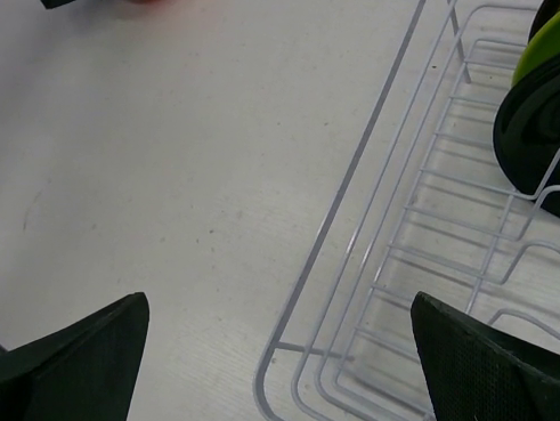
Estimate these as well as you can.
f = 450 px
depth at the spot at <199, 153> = 0.42 m
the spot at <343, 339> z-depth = 0.32 m
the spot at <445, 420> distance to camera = 0.11 m
